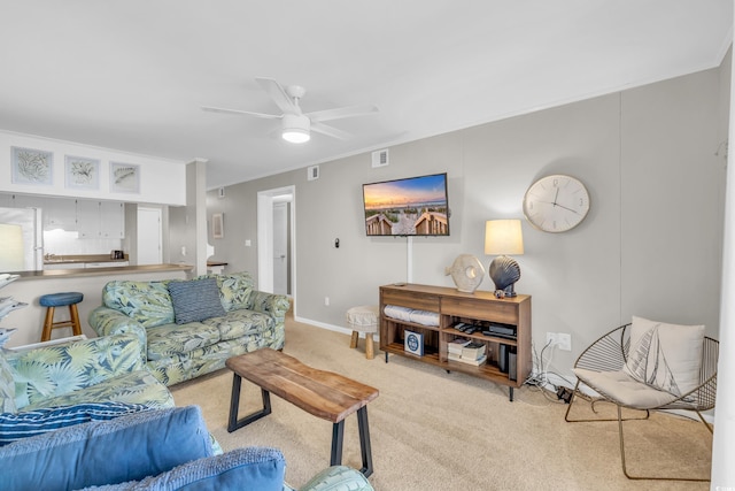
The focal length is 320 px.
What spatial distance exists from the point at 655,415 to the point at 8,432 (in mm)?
3352

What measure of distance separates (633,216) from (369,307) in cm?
253

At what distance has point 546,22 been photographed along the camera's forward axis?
1730mm

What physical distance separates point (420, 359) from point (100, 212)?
640 cm

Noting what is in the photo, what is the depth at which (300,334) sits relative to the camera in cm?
429

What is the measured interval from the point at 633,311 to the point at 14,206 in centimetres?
789

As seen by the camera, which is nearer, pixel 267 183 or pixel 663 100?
pixel 663 100

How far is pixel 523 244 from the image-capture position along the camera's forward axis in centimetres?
279

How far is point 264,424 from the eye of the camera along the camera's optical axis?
2.20m

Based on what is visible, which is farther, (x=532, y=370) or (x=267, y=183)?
(x=267, y=183)

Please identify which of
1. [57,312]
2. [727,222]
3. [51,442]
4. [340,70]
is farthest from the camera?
[57,312]

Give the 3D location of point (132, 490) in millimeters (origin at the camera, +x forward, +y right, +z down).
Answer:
(598, -436, 454)

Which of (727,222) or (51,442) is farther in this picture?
(727,222)

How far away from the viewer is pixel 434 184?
326 cm

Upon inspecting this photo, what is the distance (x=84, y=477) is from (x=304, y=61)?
2180 mm

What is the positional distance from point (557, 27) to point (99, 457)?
2.56 metres

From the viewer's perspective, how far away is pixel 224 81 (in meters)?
2.29

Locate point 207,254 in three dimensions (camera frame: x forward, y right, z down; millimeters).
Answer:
(4684, -2328, 134)

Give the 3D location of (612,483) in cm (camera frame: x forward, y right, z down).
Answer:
(166, 127, 123)

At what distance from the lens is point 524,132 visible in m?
2.85

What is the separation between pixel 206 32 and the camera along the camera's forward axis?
178cm

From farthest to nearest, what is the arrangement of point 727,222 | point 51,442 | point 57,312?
1. point 57,312
2. point 727,222
3. point 51,442

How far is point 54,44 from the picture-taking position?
1.86 m
